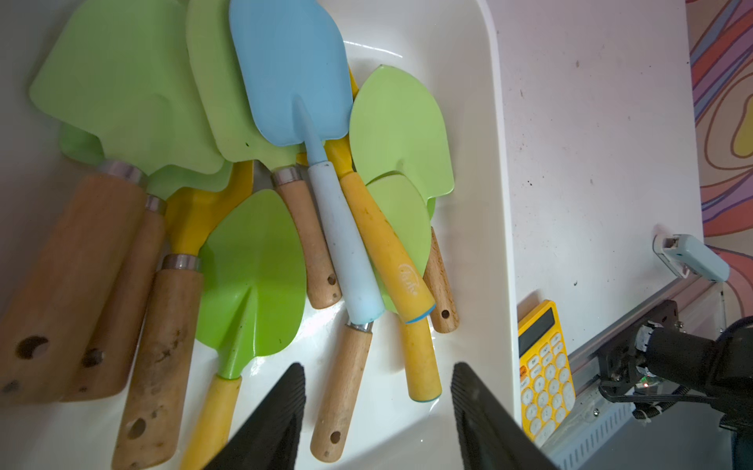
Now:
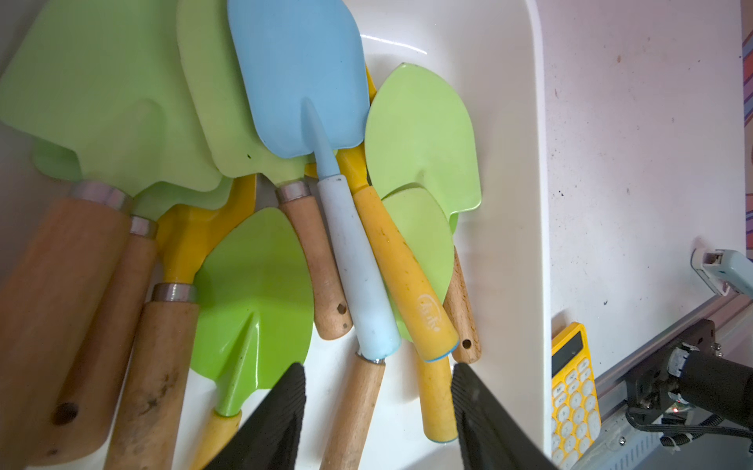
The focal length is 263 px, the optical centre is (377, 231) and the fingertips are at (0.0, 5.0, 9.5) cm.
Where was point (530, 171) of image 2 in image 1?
[492, 157]
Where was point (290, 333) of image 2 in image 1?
[284, 307]
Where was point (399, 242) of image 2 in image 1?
[381, 220]
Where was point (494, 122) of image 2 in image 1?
[463, 117]
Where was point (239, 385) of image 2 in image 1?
[239, 351]
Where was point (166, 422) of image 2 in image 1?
[178, 370]
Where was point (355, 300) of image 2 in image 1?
[342, 270]
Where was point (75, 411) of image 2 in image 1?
[101, 357]
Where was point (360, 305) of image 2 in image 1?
[347, 275]
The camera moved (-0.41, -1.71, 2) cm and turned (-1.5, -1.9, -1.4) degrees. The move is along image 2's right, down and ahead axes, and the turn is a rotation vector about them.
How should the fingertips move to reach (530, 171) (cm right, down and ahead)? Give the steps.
In image 1: (492, 157)
Lens distortion: small
Without the rotation = (492, 157) rotated by (1.5, 1.9, 1.4) degrees = (505, 151)
Parallax in x = 505 - 530 = -25 px
Pixels from centre = 505 - 377 = 128 px
Depth = (focal length · move right - pixels from centre · move ahead) / parallax = (263 · (-0.41) - 128 · 2) / (-25) = (-107.83 - 256) / (-25) = -363.83 / (-25) = 14.6 cm
Right of the camera ≈ 8.5 cm
Down from the camera ≈ -3.1 cm
From the fingertips = (right, down, depth) - fingertips = (8.5, -3.1, 14.6) - (0.0, 5.0, 9.5) = (8.5, -8.1, 5.1) cm
Between the fingers? no
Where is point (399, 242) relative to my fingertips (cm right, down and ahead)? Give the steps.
In image 1: (381, 220)
Lens distortion: small
Without the rotation = (381, 220) rotated by (1.5, 1.9, 1.4) degrees = (390, 213)
Parallax in y = 213 - 242 = -29 px
Pixels from centre = 213 - 231 = -18 px
Depth = (focal length · move down - pixels from centre · move ahead) / parallax = (263 · (-1.71) - (-18) · 2) / (-29) = (-449.73 - (-36)) / (-29) = -413.73 / (-29) = 14.3 cm
Right of the camera = (x - centre x) · depth / focal length = (399 - 377) · 14.3 / 263 = 1.2 cm
Down from the camera = (y - centre y) · depth / focal length = (242 - 231) · 14.3 / 263 = 0.6 cm
From the fingertips = (right, down, depth) - fingertips = (1.2, 0.6, 14.3) - (0.0, 5.0, 9.5) = (1.2, -4.4, 4.8) cm
Between the fingers? no
